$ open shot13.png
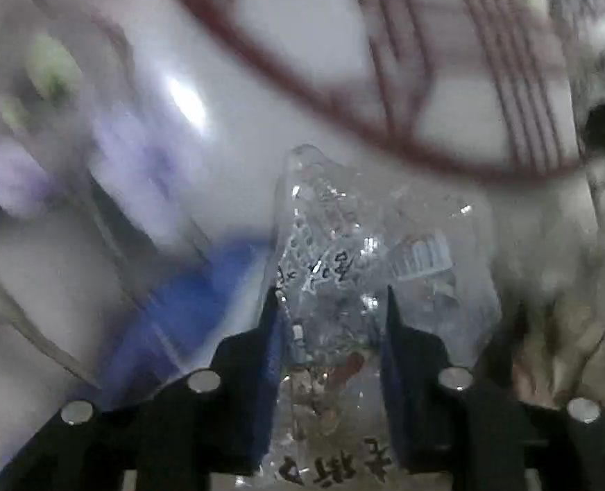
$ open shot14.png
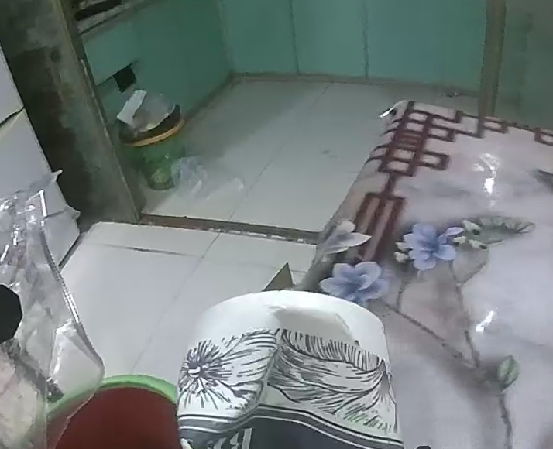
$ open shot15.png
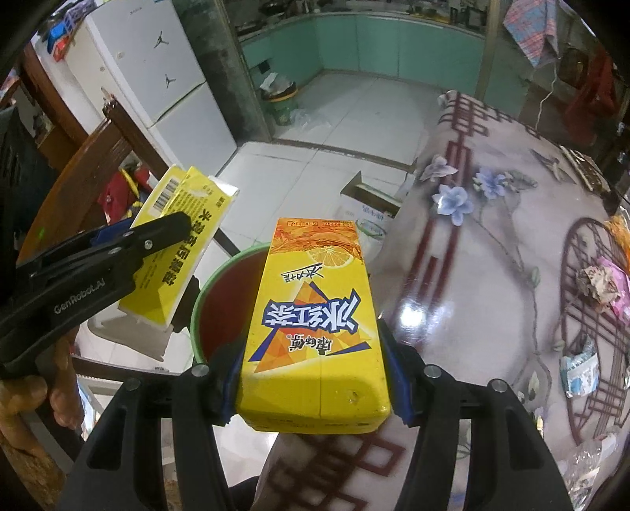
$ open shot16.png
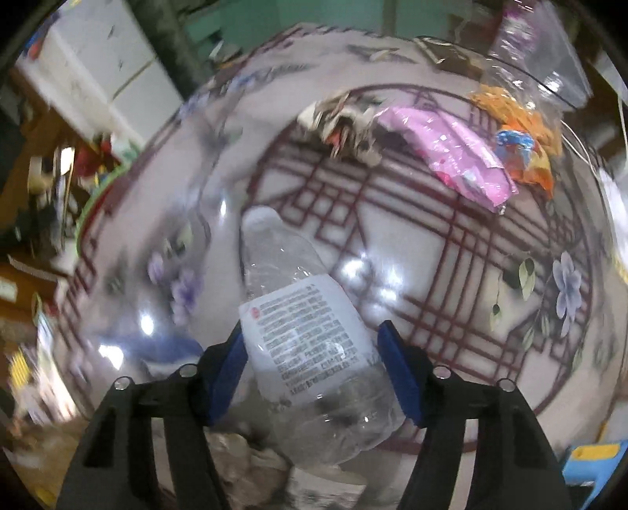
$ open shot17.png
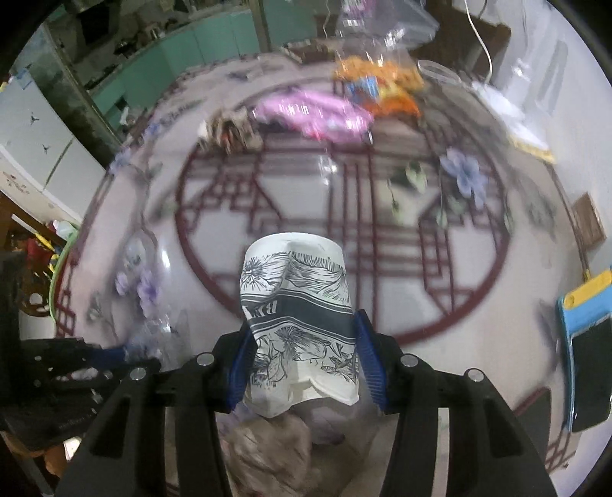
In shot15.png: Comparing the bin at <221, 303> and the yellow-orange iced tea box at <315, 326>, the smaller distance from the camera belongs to the yellow-orange iced tea box.
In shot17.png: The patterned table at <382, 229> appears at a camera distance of 21.6cm.
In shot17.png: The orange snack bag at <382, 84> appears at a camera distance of 22.1cm.
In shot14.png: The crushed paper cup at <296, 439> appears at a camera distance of 8.9cm.
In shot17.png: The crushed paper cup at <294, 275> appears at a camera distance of 10.1cm.
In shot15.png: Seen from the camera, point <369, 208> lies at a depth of 96.2cm.
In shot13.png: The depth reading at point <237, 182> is 16.0cm.
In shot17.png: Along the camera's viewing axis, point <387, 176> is 23.9cm out.
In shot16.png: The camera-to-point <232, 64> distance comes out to 32.2cm.
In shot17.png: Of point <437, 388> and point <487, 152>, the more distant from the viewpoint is point <487, 152>.
